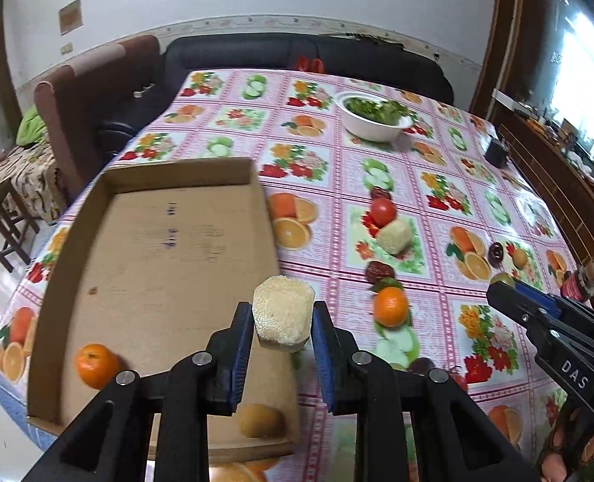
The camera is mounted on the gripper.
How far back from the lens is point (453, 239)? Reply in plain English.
The distance between the lens and point (453, 239) is 298 mm.

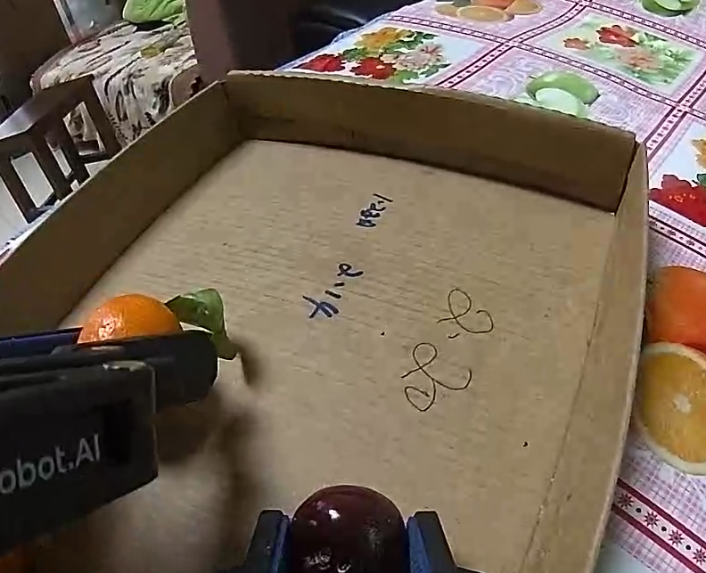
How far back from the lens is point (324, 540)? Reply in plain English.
The distance between the lens and point (324, 540) is 101 mm.

